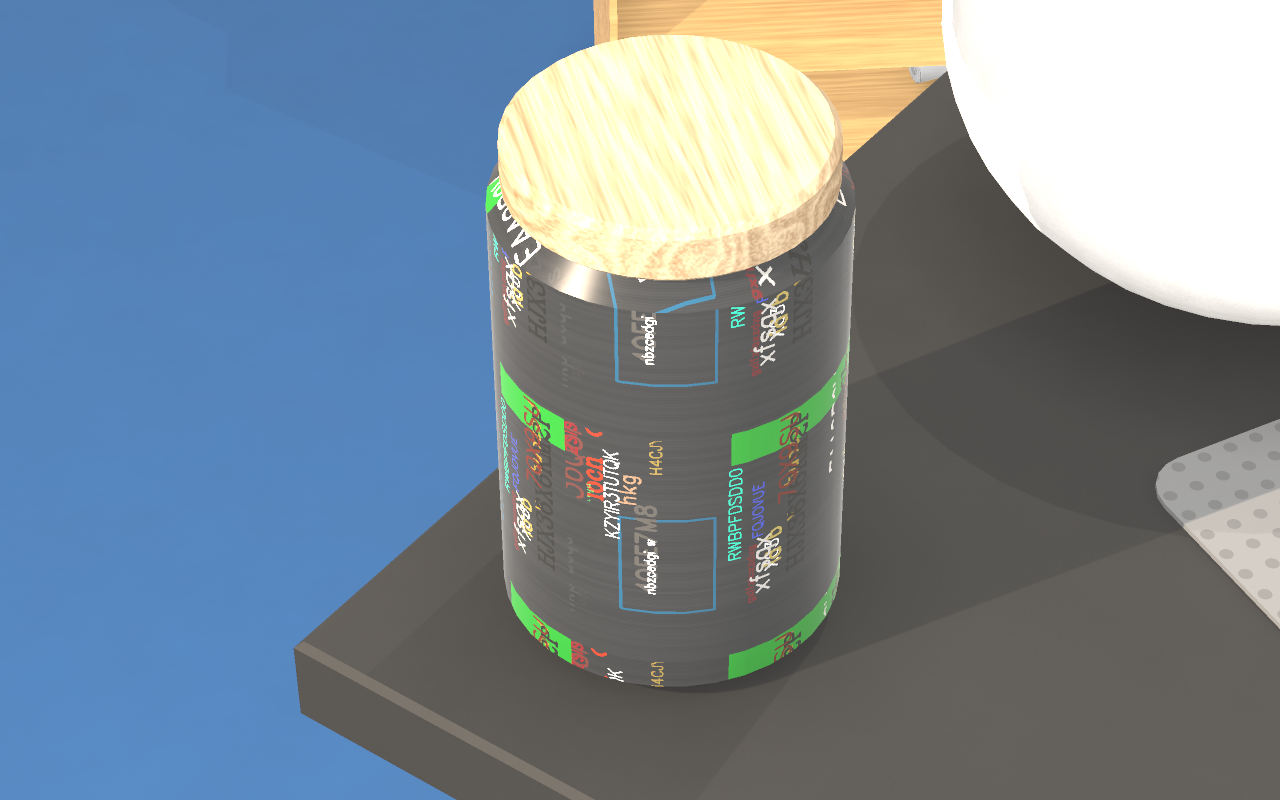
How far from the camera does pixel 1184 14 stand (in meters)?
1.010

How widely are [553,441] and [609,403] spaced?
0.025 m

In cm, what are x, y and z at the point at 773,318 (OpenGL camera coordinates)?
(3.1, 1.9, -74.8)

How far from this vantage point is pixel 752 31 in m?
2.221

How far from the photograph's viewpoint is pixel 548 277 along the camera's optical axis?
747mm

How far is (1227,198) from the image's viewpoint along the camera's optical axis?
97.3 centimetres

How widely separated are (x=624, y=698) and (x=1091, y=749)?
11.8 cm

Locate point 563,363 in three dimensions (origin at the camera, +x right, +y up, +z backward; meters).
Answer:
(-0.018, 0.009, -0.759)

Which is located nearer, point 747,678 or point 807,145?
point 807,145

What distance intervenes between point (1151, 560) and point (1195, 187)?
0.162 metres

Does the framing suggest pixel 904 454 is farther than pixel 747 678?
Yes

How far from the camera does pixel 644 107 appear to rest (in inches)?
30.12

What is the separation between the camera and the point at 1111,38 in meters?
1.003

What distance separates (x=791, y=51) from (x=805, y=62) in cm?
1.6

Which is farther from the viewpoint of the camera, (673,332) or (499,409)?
(499,409)

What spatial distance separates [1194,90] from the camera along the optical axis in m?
1.007

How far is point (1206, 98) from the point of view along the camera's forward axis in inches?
39.61

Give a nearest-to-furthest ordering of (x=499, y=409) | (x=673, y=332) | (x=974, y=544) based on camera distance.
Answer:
(x=673, y=332)
(x=499, y=409)
(x=974, y=544)

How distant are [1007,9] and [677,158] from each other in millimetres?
259

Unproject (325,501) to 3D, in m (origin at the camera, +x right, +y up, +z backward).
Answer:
(-0.203, -0.066, -2.090)

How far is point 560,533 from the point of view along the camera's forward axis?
797 millimetres

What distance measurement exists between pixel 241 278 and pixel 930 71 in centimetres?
54.2

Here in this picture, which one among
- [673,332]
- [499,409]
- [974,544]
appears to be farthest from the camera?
[974,544]
